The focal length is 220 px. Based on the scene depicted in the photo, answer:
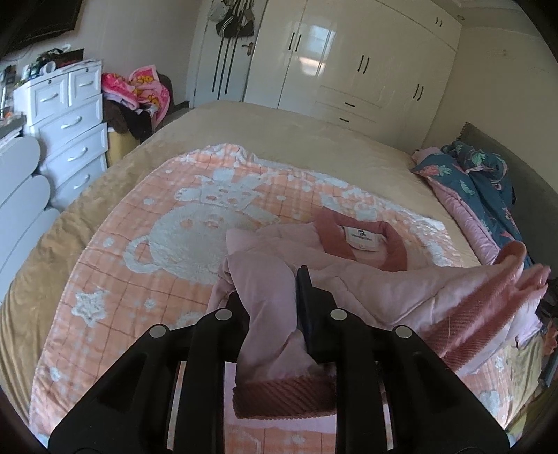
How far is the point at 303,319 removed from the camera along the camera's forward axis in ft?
0.264

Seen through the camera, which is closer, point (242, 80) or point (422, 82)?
point (422, 82)

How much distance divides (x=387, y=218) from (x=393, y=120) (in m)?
2.287

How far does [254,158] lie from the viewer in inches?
23.72

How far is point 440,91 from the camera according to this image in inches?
69.28

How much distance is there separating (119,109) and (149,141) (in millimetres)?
720

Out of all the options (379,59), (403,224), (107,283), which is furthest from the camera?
(379,59)

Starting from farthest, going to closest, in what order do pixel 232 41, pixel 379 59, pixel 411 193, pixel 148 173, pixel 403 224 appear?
1. pixel 232 41
2. pixel 379 59
3. pixel 411 193
4. pixel 403 224
5. pixel 148 173

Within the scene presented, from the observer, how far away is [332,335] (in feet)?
0.235

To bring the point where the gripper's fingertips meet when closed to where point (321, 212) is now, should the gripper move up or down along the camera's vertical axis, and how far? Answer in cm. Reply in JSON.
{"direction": "up", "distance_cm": 5.6}

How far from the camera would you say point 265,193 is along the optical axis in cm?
53.2

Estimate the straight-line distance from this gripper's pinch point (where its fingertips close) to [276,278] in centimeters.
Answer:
3.3

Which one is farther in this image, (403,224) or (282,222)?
(403,224)

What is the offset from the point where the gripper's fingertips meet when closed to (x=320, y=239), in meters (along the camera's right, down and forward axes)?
(0.080, -0.004, 0.273)

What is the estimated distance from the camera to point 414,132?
2211 mm

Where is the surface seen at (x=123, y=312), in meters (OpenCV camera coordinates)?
(-0.218, 0.126, 0.224)

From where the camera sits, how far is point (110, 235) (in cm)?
30.2

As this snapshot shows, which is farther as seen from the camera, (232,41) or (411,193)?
(232,41)

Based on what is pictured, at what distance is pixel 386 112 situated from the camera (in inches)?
83.19

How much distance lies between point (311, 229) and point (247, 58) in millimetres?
2787

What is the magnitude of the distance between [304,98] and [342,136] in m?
1.250

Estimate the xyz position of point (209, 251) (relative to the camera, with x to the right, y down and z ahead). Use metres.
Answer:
(-0.120, 0.050, 0.357)

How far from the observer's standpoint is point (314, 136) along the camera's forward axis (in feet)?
3.422

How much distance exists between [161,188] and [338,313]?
18.73 inches

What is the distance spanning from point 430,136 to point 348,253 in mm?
2829

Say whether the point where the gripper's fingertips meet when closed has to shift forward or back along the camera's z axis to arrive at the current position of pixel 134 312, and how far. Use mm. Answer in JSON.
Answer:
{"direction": "forward", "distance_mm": 102}

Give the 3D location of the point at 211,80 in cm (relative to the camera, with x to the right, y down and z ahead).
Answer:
(-93.8, -198.4, 242.4)
